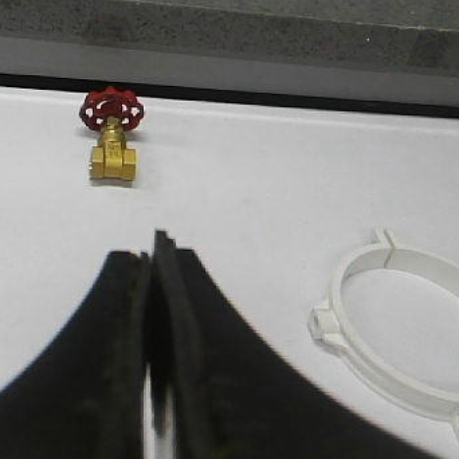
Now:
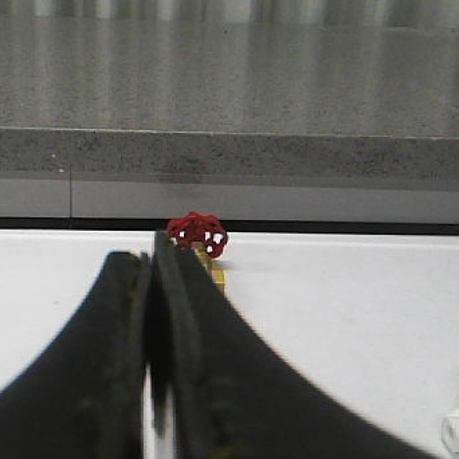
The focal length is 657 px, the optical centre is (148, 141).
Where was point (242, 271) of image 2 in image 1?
[154, 145]
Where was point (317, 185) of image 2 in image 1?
[238, 58]
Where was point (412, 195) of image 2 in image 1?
[328, 72]
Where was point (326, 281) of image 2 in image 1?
[233, 158]
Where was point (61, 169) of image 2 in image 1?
out of view
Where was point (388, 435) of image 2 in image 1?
on the gripper
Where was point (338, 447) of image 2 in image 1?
on the gripper
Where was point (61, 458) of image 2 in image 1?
on the gripper
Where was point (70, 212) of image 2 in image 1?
out of view
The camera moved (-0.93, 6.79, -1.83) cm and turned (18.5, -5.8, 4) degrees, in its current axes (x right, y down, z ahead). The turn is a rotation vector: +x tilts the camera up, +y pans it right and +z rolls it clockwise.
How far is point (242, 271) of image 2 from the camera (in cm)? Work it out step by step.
Same point in image 1: (154, 145)
Lens distortion: small
Without the rotation = (154, 145) rotated by (-18.5, 5.8, -4) degrees = (232, 363)
Disparity in y = 363 - 271 = 92 px
Pixels from centre = 363 - 141 = 222 px
Depth = (focal length * move down - pixels from centre * move ahead) / disparity = (657 * 6.79 - 222 * (-1.83)) / 92 = (4461.03 - (-406.26)) / 92 = 4867.29 / 92 = 52.9 cm
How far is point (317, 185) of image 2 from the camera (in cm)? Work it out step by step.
Same point in image 1: (238, 58)
Lens distortion: small
Without the rotation = (238, 58) rotated by (-18.5, 5.8, -4) degrees = (310, 264)
Disparity in y = 264 - 185 = 79 px
Pixels from centre = 264 - 141 = 123 px
Depth = (focal length * move down - pixels from centre * move ahead) / disparity = (657 * 6.79 - 123 * (-1.83)) / 79 = (4461.03 - (-225.09)) / 79 = 4686.12 / 79 = 59.3 cm
